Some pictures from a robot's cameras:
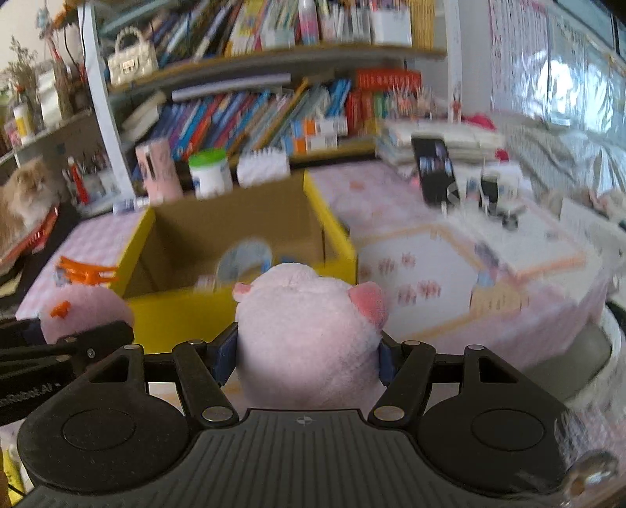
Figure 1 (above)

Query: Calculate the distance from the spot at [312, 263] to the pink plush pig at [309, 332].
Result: Close to 0.322 m.
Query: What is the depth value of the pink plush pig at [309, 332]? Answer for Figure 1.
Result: About 0.103 m.
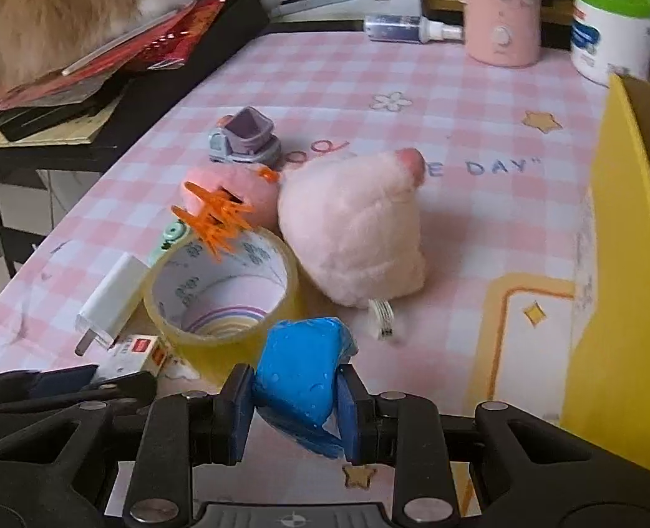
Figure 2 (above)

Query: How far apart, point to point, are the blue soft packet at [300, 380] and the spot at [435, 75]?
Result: Straight line: 0.403 m.
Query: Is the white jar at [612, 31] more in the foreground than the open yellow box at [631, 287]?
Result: No.
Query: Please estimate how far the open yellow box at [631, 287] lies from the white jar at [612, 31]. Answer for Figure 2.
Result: ~0.360 m
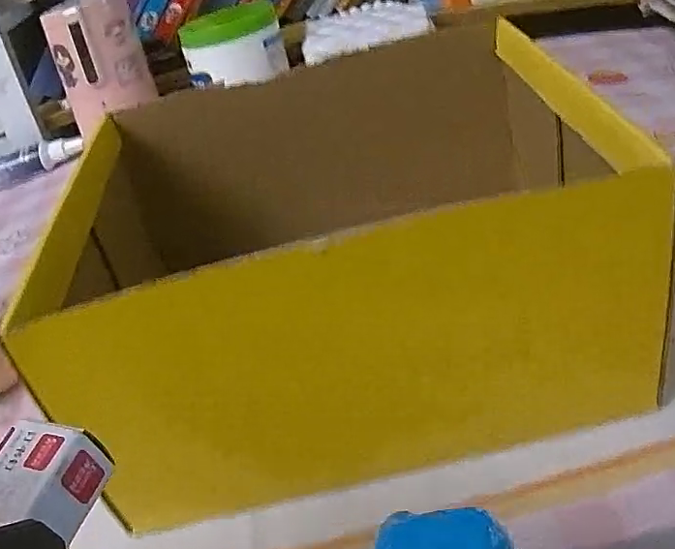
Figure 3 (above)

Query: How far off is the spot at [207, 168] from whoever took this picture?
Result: I'd estimate 0.432 m.
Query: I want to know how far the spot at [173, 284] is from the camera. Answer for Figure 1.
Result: About 0.418 m.
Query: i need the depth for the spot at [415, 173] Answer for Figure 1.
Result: It's about 0.603 m away.
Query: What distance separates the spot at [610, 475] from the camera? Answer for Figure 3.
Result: Its depth is about 0.267 m.
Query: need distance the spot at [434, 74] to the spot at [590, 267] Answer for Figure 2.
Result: I'd say 0.304 m.
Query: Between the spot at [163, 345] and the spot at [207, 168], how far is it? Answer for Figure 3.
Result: 0.211 m or so.
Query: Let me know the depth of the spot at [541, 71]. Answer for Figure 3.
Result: Estimated at 0.339 m.
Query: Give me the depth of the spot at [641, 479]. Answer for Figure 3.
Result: The depth is 0.262 m.
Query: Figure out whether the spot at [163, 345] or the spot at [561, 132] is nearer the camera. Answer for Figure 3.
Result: The spot at [163, 345] is in front.
